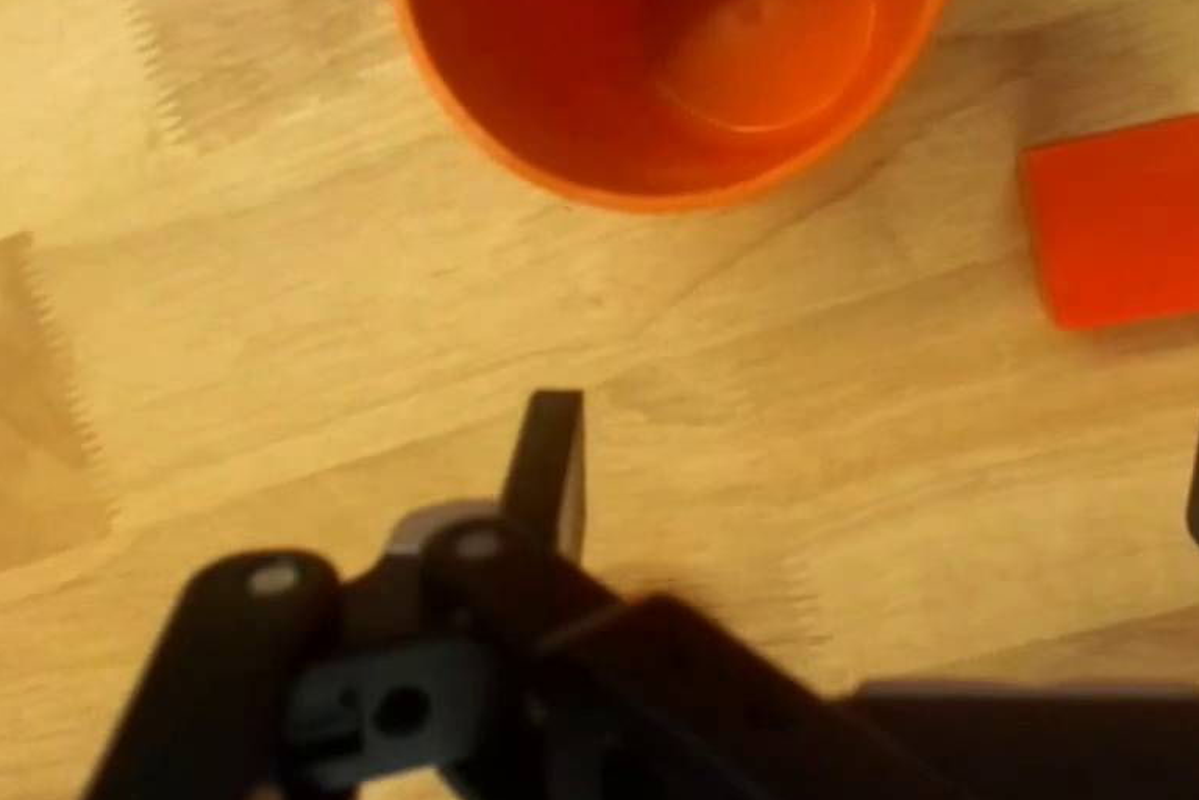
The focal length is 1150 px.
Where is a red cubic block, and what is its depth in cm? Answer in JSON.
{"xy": [1137, 205], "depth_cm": 19.3}
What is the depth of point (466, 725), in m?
0.116
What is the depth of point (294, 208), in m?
0.257
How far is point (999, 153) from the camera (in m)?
0.222
